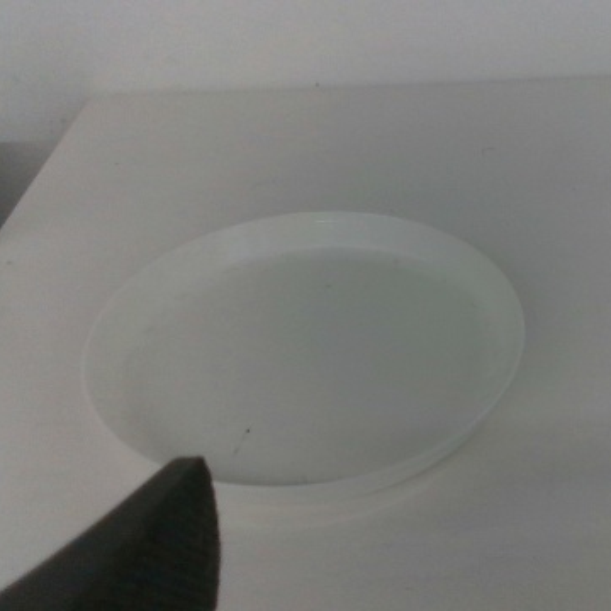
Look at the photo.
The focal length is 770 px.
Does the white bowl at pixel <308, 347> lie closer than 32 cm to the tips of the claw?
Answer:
yep
